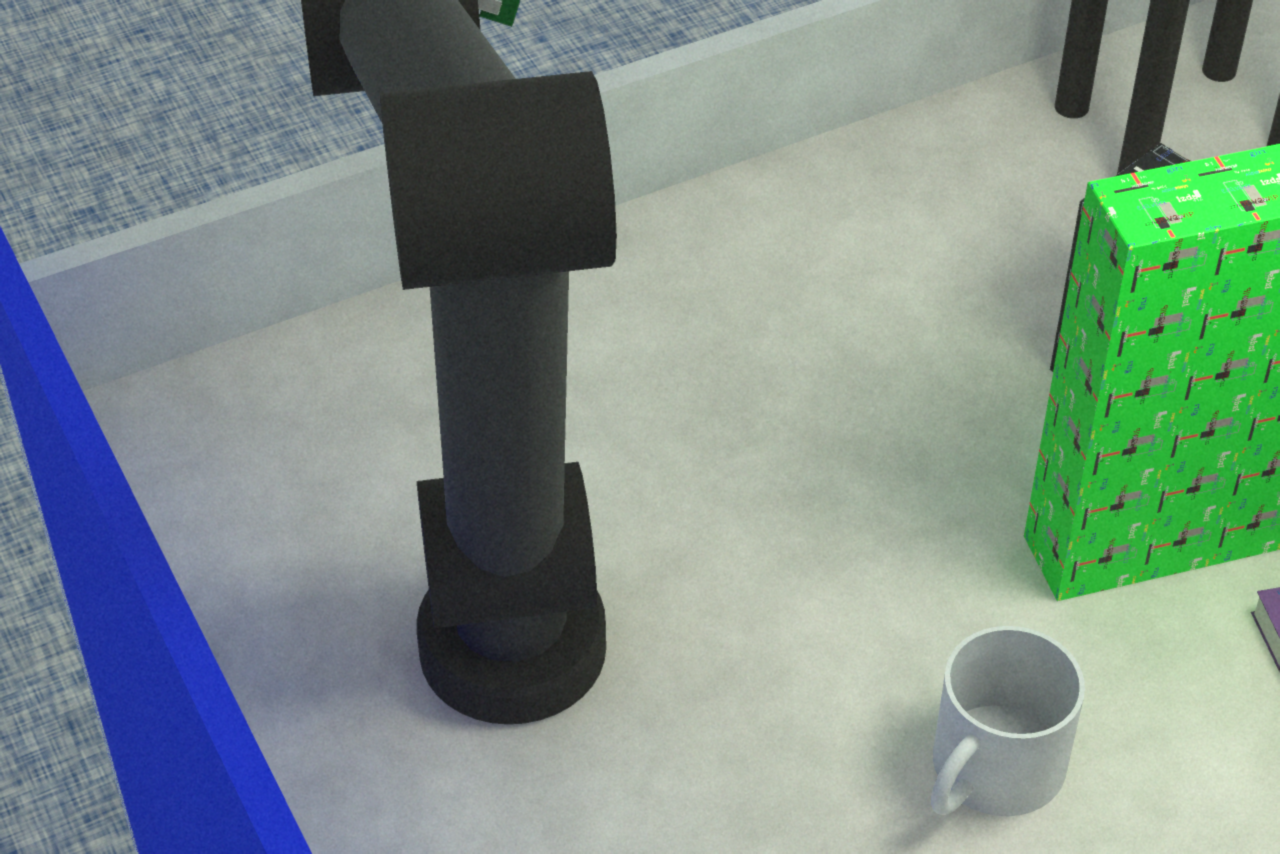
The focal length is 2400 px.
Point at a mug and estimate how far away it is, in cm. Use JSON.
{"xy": [1009, 700], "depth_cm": 147.3}
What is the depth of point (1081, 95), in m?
1.84
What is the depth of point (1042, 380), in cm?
167.1
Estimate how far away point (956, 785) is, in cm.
141.7
